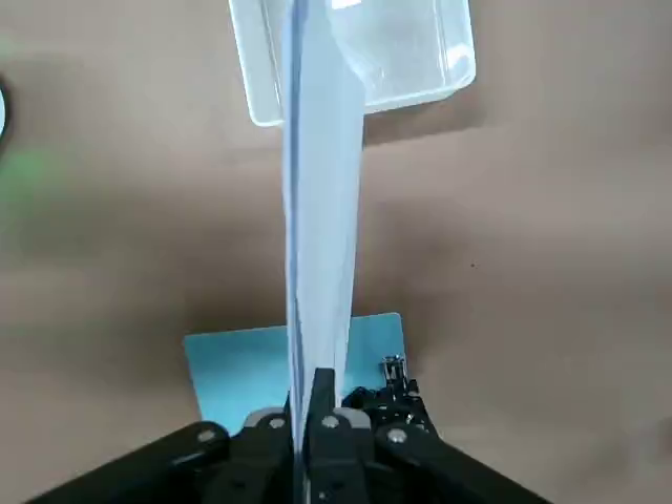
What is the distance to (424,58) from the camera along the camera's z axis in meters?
0.504

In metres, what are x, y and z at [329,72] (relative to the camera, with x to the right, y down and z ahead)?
(-0.003, -0.070, 0.154)

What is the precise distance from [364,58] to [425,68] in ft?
0.255

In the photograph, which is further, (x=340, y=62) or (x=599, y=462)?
(x=599, y=462)

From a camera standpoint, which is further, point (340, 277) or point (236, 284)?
point (236, 284)

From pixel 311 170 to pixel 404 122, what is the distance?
0.420m

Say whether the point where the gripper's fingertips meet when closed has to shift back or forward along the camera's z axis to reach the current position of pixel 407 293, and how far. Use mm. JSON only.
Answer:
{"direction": "forward", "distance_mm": 405}

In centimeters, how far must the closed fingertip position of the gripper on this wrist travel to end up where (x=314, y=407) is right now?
3.4

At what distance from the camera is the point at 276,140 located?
0.546 metres

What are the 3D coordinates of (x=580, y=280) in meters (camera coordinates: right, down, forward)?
(0.318, 0.030, 0.530)

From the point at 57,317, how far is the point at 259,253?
0.348 m

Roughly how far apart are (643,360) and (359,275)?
1.293 ft

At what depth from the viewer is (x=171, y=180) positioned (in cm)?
57.2

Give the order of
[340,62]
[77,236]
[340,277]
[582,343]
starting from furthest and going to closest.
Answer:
[77,236] → [582,343] → [340,277] → [340,62]

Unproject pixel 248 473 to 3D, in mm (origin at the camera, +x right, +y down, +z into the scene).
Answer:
(-18, 43, 81)

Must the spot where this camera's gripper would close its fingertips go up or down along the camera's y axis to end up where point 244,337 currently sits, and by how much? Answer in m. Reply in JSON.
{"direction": "down", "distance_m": 0.067}

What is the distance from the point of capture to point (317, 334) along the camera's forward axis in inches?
6.29

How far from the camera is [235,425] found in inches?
24.67

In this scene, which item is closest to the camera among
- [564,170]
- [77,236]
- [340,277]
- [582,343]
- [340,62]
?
[340,62]

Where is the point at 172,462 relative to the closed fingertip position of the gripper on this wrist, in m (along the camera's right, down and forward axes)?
(-0.030, -0.004, -0.063)

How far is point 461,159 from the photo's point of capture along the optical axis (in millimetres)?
522

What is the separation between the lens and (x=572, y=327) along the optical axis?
54.2cm

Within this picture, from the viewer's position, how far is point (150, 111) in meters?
0.559

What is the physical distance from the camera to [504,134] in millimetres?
511

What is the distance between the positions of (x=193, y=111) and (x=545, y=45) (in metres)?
0.455

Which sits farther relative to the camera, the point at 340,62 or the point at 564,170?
the point at 564,170

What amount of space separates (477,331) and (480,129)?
0.267 m
